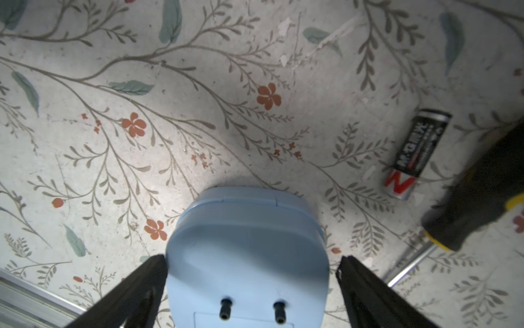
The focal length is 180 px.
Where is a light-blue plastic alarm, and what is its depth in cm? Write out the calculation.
Pixel: (246, 250)
Edges: (166, 257), (327, 257)
Span in the image = 327 - 166 = 161 px
Real span ~ 8.2 cm
Depth = focal length * real span / span in the image = 180 * 8.2 / 161 = 9.2 cm
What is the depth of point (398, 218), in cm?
12.3
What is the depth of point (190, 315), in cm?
10.3
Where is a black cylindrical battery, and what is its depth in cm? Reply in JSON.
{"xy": [420, 150], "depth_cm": 9.8}
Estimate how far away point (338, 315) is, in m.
0.151
